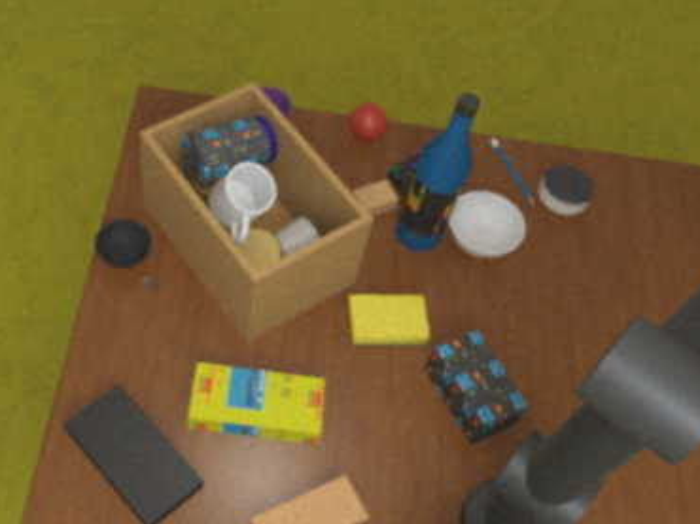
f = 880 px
the bowl seen at x=123, y=243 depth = 134 cm
the mug seen at x=246, y=193 depth from viewpoint = 131 cm
depth to the box seen at x=377, y=197 = 144 cm
depth order point x=133, y=386 vs point x=543, y=161 - farther = point x=543, y=161
depth at point x=254, y=415 = 118 cm
measured distance the mug seen at x=246, y=193 to the bowl seen at x=123, y=243 = 21 cm
depth of point x=532, y=379 = 133 cm
